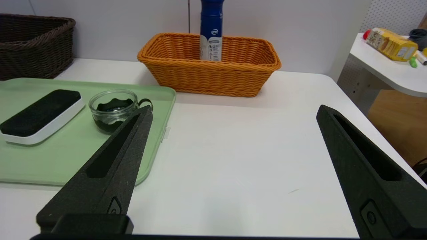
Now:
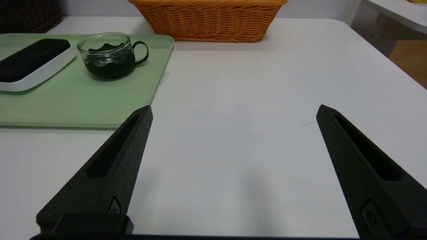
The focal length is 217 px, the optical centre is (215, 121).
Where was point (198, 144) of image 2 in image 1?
[195, 208]
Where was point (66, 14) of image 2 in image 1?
[77, 56]
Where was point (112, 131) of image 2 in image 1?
hidden
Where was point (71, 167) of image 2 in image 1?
hidden
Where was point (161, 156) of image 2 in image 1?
[161, 221]
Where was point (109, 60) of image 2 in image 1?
[117, 118]
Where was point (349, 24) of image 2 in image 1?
[336, 80]
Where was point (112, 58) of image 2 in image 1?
[120, 116]
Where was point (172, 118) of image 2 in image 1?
[172, 179]
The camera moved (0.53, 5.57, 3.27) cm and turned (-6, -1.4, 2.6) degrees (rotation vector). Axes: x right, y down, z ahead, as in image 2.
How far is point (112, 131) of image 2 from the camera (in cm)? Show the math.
Same point in image 1: hidden, so can't triangulate
Depth by eye ~ 26.2 cm
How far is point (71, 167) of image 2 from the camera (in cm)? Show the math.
Same point in image 1: hidden, so can't triangulate
Depth by eye ~ 22.3 cm
